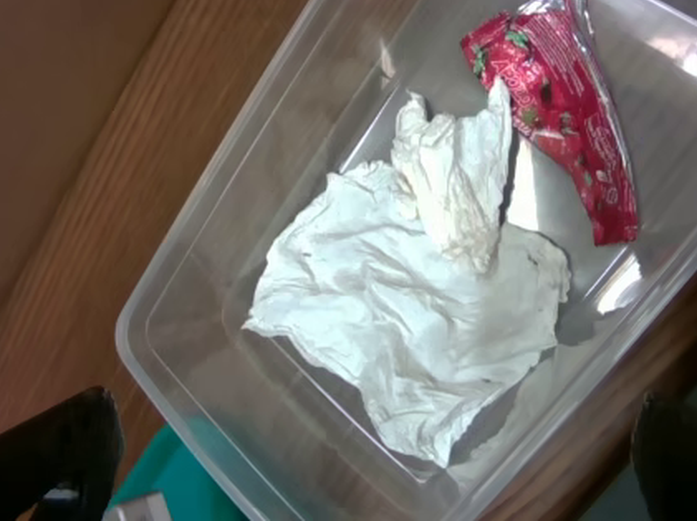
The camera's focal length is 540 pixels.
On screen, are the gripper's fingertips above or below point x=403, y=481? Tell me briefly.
The gripper's fingertips appear above point x=403, y=481 in the image.
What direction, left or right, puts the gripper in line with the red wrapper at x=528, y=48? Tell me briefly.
From what I can see, right.
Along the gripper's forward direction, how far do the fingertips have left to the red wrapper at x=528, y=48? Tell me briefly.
Roughly 22.6cm ahead of the tips.
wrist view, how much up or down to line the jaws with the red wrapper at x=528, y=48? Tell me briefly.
About 3.6cm up.
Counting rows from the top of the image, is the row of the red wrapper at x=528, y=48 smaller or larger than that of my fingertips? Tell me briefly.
The row number is smaller for the red wrapper at x=528, y=48.
